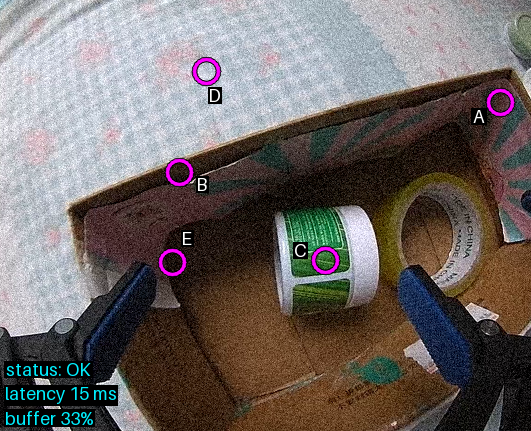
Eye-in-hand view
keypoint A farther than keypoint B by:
2.8 cm.
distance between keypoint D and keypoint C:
20.1 cm.
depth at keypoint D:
24.2 cm.
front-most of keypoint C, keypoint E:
Keypoint C.
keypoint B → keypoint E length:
9.8 cm.
